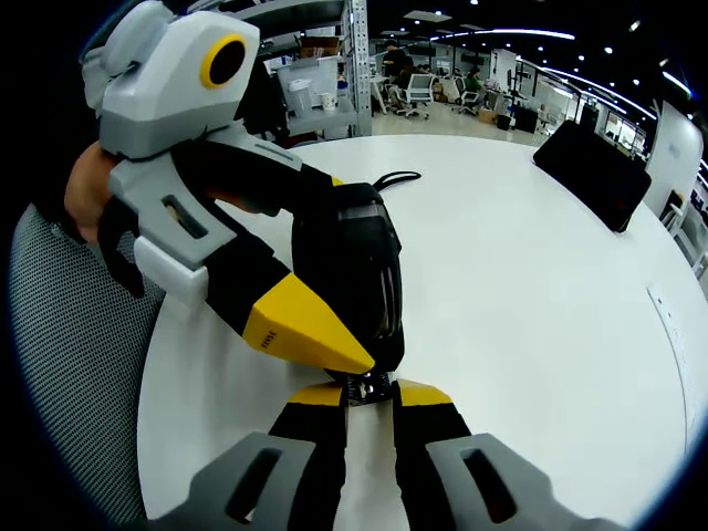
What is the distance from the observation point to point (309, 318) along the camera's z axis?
76mm

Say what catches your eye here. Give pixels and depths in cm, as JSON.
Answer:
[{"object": "blade", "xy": [368, 382], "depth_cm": 11.1}]

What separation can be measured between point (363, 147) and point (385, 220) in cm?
33.2

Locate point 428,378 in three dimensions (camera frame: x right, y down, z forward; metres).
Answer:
(0.038, 0.062, 0.122)

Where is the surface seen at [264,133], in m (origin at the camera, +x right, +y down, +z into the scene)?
(-0.386, -0.546, 0.748)

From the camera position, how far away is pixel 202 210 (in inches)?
2.82

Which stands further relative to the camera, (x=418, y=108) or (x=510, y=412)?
(x=418, y=108)

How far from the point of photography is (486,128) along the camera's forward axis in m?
2.77

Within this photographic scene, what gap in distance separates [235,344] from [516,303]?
20.7cm

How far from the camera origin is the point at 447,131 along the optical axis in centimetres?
251.8

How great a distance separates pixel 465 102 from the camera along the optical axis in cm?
323.4

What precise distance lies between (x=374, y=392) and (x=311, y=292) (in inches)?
2.57

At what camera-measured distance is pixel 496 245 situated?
19.0 centimetres

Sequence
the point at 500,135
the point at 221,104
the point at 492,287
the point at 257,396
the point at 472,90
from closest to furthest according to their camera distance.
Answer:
the point at 221,104 → the point at 257,396 → the point at 492,287 → the point at 500,135 → the point at 472,90

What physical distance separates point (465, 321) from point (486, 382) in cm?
4.4

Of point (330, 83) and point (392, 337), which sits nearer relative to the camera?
point (392, 337)

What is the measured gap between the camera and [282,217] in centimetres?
23.8

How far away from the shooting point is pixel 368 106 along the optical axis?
72.1cm
